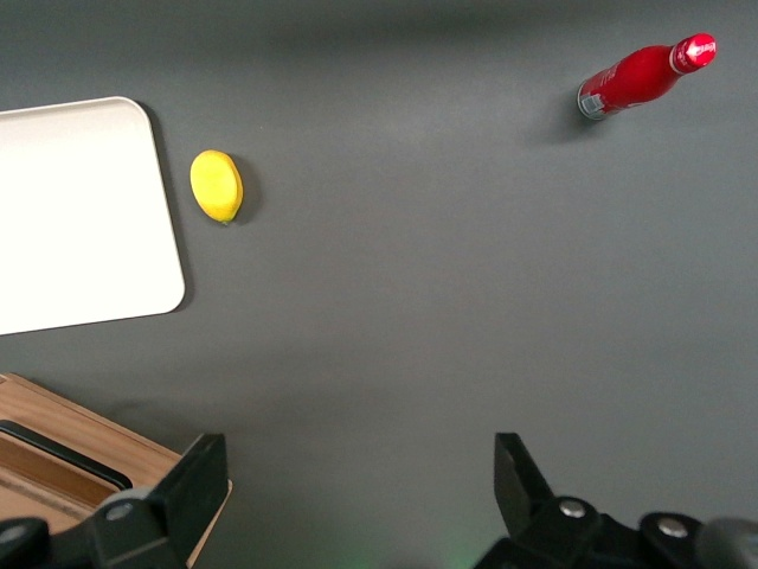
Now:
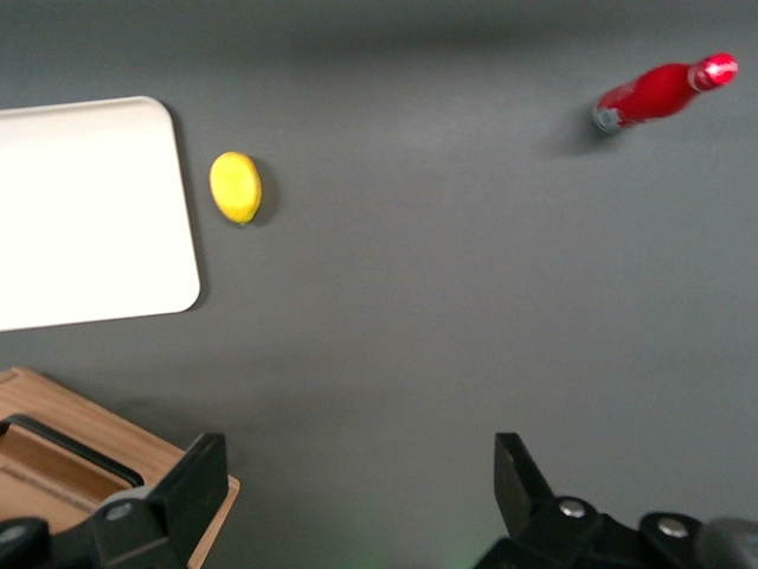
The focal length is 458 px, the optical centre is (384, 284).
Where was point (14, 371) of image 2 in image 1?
[2, 377]
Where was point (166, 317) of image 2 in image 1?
[152, 318]
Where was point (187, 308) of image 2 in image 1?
[173, 309]
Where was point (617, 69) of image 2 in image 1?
[599, 54]
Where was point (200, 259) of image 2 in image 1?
[184, 259]
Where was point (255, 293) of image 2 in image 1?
[241, 292]
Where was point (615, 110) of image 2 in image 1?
[598, 96]
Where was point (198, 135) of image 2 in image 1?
[177, 134]
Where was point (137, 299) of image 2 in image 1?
[123, 301]
